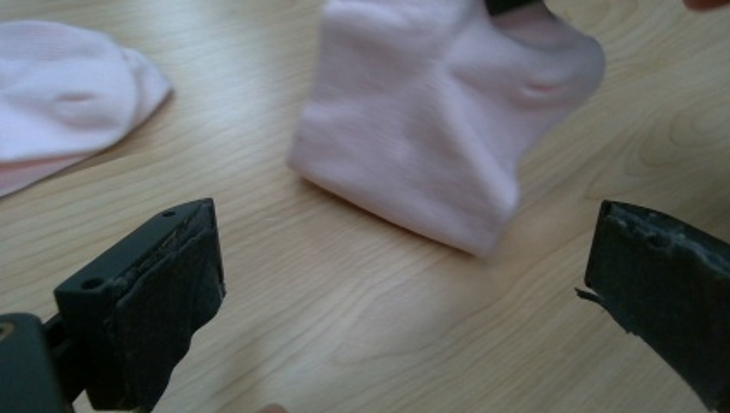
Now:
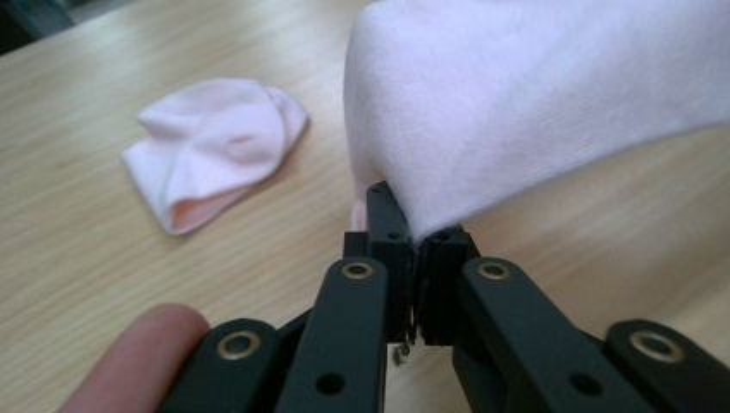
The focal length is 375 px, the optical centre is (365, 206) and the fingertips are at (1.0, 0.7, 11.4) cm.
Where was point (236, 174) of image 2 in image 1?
[64, 139]
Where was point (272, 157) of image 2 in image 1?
[117, 124]
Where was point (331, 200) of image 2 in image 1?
[187, 181]
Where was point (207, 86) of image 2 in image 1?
[35, 28]
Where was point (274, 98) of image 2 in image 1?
[129, 60]
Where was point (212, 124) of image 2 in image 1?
[36, 75]
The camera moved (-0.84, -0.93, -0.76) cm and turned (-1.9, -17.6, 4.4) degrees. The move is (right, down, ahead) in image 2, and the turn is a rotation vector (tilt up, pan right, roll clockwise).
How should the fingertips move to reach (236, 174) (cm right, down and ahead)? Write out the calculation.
Match in image 1: (64, 139)
Lens distortion: small, but the point shifts too little to triangulate reliably
Estimated depth ≈ 18.5 cm
Right of the camera = (x - centre x) × depth / focal length = (236 - 365) × 18.5 / 375 = -6.4 cm
Down from the camera = (y - centre y) × depth / focal length = (174 - 206) × 18.5 / 375 = -1.6 cm
From the fingertips = (right, down, depth) - fingertips = (-6.4, -1.6, 18.5) - (1.0, 0.7, 11.4) = (-7.4, -2.3, 7.1) cm
Would the fingertips close on that exact spot? no
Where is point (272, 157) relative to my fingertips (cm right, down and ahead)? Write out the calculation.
Match in image 1: (117, 124)
Lens distortion: small
With the camera's turn undone = (117, 124) rotated by (1.9, 17.6, -4.4) degrees = (252, 136)
Shift in y = 136 - 157 = -21 px
Pixels from centre = 136 - 206 = -70 px
Depth = (focal length × move down - pixels from centre × move ahead) / shift = (375 × (-0.93) - (-70) × (-0.76)) / (-21) = (-348.75 - 53.2) / (-21) = -401.95 / (-21) = 19.1 cm
Right of the camera = (x - centre x) × depth / focal length = (272 - 365) × 19.1 / 375 = -4.7 cm
Down from the camera = (y - centre y) × depth / focal length = (157 - 206) × 19.1 / 375 = -2.5 cm
From the fingertips = (right, down, depth) - fingertips = (-4.7, -2.5, 19.1) - (1.0, 0.7, 11.4) = (-5.7, -3.2, 7.7) cm
Would the fingertips close on that exact spot? no
